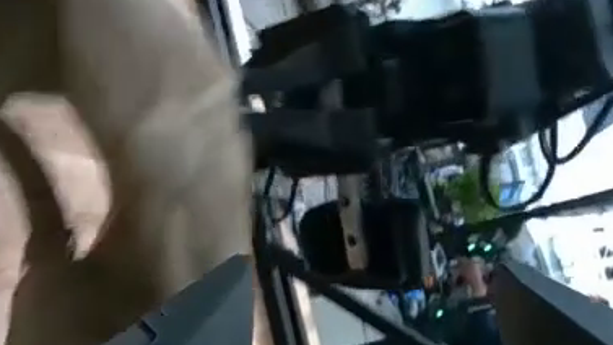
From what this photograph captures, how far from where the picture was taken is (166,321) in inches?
2.99

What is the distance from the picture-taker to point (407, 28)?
248 millimetres

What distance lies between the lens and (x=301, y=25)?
0.773 ft

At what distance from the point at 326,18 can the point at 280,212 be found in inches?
20.75

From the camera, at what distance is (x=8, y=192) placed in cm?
35.0

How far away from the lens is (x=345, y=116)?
23.9 centimetres

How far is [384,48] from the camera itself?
0.251 metres

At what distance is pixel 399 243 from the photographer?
251 millimetres

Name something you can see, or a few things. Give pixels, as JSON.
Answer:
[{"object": "cap", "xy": [69, 80]}]

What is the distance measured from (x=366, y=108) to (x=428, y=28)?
4.6cm

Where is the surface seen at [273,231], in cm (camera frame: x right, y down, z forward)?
(-4.2, 8.0, 71.3)

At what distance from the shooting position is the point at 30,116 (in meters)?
0.388

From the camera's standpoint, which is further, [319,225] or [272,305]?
[272,305]

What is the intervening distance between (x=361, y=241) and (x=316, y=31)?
101mm

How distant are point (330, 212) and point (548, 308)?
0.628ft

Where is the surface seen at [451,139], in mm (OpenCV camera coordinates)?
(68, -16, 245)
